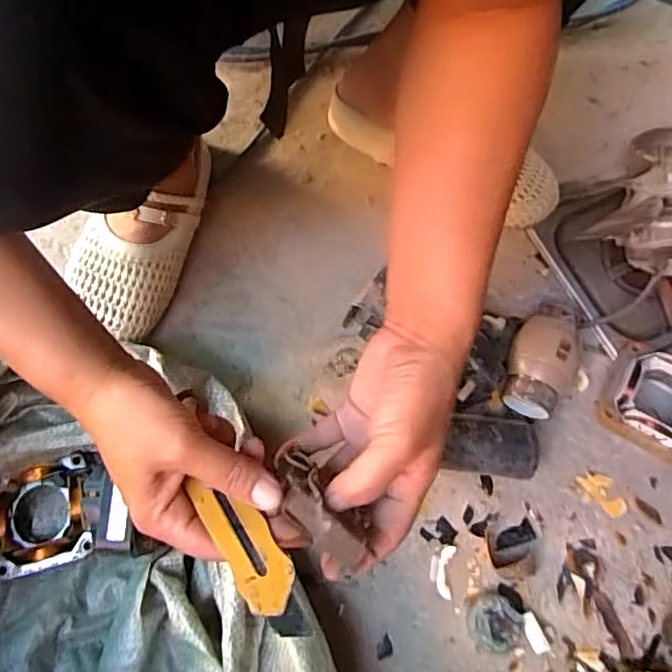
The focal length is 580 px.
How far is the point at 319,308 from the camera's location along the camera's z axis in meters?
0.567

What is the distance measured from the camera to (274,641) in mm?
427

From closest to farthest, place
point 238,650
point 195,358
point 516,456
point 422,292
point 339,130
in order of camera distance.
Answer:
point 422,292 → point 238,650 → point 516,456 → point 195,358 → point 339,130

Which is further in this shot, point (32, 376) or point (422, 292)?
point (422, 292)

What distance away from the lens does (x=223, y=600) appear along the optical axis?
42.7cm

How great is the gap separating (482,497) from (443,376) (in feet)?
0.719

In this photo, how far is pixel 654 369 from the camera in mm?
545

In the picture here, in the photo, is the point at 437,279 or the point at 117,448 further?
the point at 437,279

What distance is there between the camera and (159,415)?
306mm

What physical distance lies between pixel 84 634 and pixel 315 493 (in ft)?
0.864

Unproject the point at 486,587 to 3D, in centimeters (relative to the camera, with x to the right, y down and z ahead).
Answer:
(11.1, 18.9, 49.8)

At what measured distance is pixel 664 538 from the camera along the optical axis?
1.695 ft

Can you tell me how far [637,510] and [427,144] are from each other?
0.361 m

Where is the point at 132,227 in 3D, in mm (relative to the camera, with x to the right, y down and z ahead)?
(-188, -101, 504)

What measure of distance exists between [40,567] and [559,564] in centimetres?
40.6

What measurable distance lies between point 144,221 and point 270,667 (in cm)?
36.1

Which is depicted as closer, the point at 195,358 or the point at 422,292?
the point at 422,292

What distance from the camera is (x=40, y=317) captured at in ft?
1.025

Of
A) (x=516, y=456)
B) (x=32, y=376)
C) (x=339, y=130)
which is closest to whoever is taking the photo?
(x=32, y=376)

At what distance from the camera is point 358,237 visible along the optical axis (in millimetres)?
584

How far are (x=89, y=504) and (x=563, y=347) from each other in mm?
392

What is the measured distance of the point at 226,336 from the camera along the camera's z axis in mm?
552

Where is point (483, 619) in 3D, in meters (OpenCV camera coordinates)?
(0.103, 0.203, 0.477)
